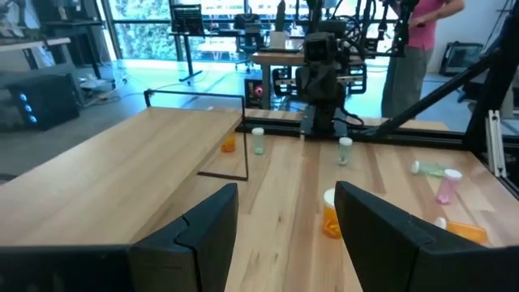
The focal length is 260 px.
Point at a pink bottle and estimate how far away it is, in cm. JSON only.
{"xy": [452, 175], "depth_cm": 45.1}
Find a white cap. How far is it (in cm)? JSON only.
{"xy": [258, 130], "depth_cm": 63.0}
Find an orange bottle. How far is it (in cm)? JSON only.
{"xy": [231, 147], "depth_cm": 66.5}
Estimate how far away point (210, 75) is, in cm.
431.7
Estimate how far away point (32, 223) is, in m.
0.243
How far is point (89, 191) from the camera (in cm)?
28.6
